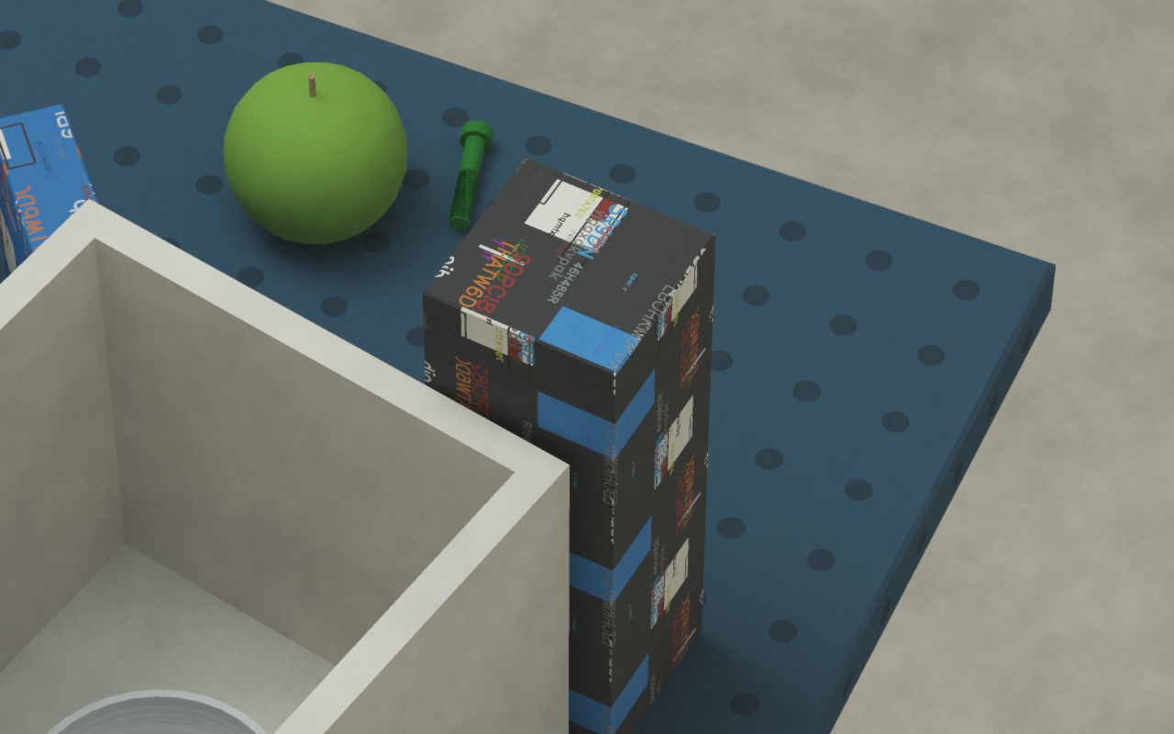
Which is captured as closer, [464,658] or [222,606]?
[464,658]

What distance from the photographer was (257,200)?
1953mm

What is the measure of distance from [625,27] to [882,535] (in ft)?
4.304

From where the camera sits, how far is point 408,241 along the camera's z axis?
198.8 centimetres

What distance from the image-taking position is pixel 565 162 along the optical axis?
6.608 ft

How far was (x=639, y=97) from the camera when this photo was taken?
10.306 ft

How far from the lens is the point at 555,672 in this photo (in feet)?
5.822

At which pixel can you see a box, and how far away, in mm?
[603,394], 1677 mm

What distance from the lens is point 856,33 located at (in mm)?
3176

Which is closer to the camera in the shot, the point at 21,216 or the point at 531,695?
the point at 531,695

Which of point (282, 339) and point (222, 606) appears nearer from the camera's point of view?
point (282, 339)

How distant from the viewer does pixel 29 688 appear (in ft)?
6.061

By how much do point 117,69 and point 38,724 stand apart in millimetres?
319

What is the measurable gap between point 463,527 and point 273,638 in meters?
0.148

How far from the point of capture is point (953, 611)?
9.490 feet

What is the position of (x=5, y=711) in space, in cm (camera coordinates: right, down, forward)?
(-20.5, 12.1, 184.1)

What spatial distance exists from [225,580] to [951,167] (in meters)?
1.306

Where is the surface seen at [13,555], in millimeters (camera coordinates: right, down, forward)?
(-200, 66, 1818)
